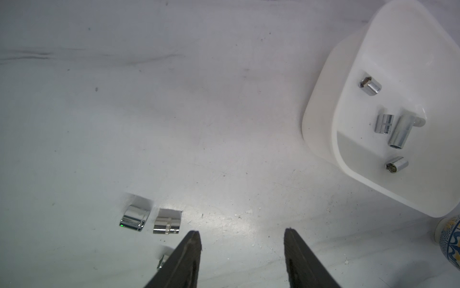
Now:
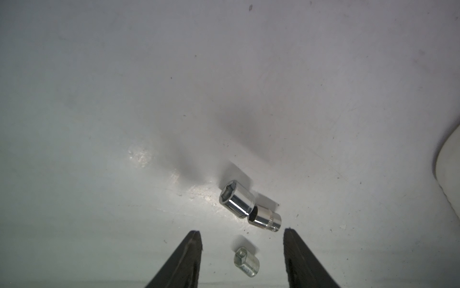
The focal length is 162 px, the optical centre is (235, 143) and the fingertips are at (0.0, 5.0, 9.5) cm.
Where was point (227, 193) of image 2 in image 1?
[123, 216]
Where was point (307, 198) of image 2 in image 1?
[204, 199]
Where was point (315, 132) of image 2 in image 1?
[186, 150]
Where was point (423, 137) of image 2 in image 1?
[283, 123]
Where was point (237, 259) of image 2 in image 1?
[158, 265]
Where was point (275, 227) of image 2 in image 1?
[175, 229]
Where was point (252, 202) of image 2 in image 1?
[145, 216]
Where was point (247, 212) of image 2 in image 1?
[141, 225]
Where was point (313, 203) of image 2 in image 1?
[212, 201]
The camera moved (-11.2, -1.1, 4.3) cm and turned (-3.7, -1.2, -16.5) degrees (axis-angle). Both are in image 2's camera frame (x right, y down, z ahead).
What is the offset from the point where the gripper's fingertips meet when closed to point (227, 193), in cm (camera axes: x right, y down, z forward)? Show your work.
In image 1: (123, 216)
Lens distortion: small
With the camera's turn undone = (123, 216) rotated by (3.7, 1.2, 16.5) degrees = (116, 170)
Disparity in x = 116 − 227 = -111 px
Pixels from centre = 116 − 235 = -119 px
Depth = (focal length × move right − pixels from centre × move ahead) / disparity = (162 × (-11.2) − (-119) × 4.3) / (-111) = (-1814.4 − (-511.7)) / (-111) = -1302.7 / (-111) = 11.7 cm
Right of the camera ≈ -0.6 cm
Down from the camera ≈ 3.4 cm
From the fingertips = (right, down, depth) − fingertips = (-0.6, 3.4, 11.7) − (0.0, 5.0, 9.5) = (-0.6, -1.6, 2.2) cm
Between the fingers? no
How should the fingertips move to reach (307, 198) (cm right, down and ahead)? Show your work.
In image 1: (204, 199)
Lens distortion: small
With the camera's turn undone = (204, 199) rotated by (3.7, 1.2, 16.5) degrees = (195, 177)
Disparity in x = 195 − 307 = -112 px
Pixels from centre = 195 − 235 = -40 px
Depth = (focal length × move right − pixels from centre × move ahead) / disparity = (162 × (-11.2) − (-40) × 4.3) / (-112) = (-1814.4 − (-172)) / (-112) = -1642.4 / (-112) = 14.7 cm
Right of the camera ≈ 6.5 cm
Down from the camera ≈ 4.6 cm
From the fingertips = (right, down, depth) − fingertips = (6.5, 4.6, 14.7) − (0.0, 5.0, 9.5) = (6.5, -0.4, 5.2) cm
Between the fingers? no
